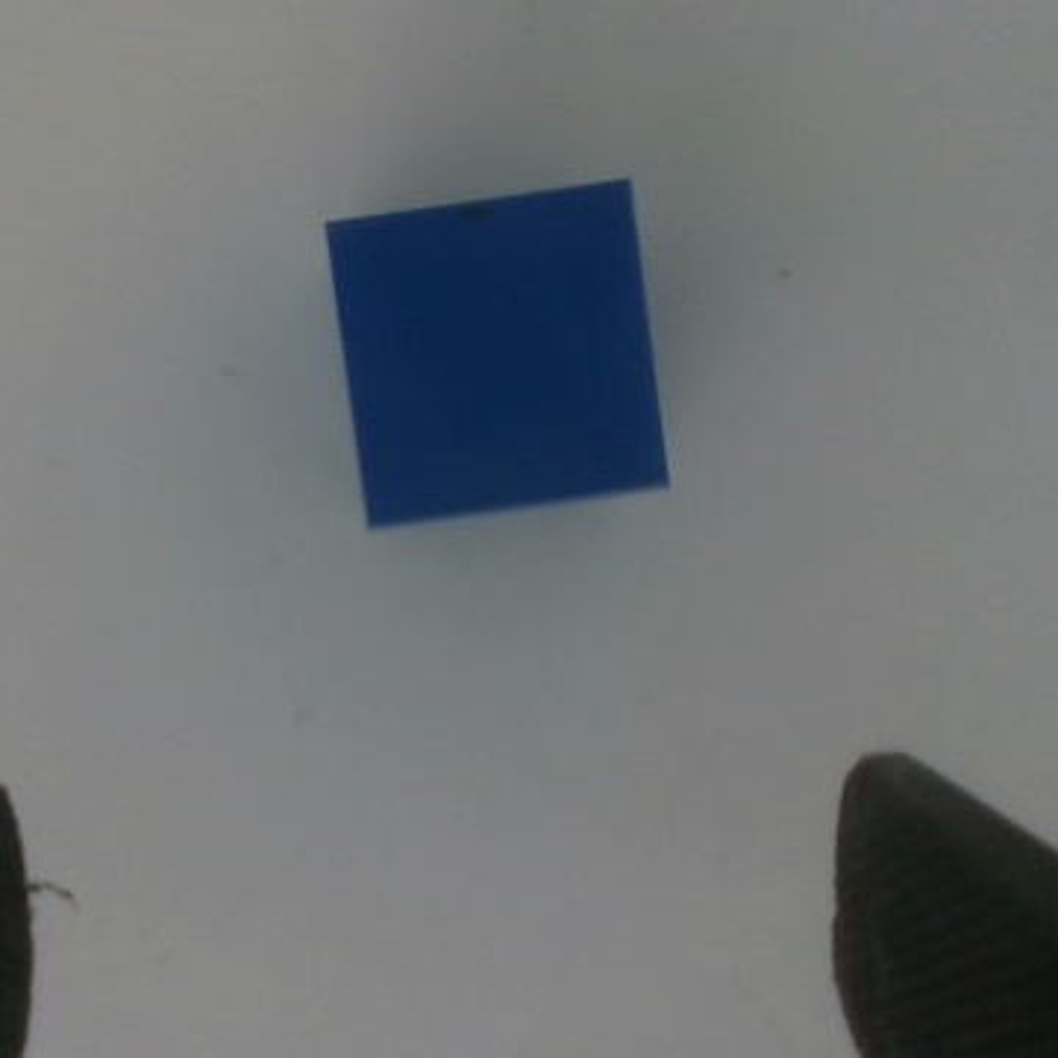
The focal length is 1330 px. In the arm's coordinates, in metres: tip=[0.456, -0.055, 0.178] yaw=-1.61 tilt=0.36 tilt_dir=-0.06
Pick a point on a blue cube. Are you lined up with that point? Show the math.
Blue cube: at (489, 289)
Where the gripper would land: (427, 659)
Offset right in the image ≈ 0.012 m
Offset up in the image ≈ 0.067 m
Image right, in the arm's axes = (cos(yaw), sin(yaw)) = (cos(-1.61), sin(-1.61)) = (-0.039, -0.999)
Image up, in the arm's axes = (-sin(yaw), cos(yaw)) = (0.999, -0.039)
Move = offset right × image right + offset up × image up = 0.012 × (-0.039, -0.999) + 0.067 × (0.999, -0.039) = (0.066, -0.015) m
Target = tip + move = (0.456, -0.055) + (0.066, -0.015) = (0.522, -0.070) m
Distance to move = √(0.066² + (-0.015)²) = 0.068 m
Lined up (within 0.02 m)? 0.068 ≥ 0.02, so no
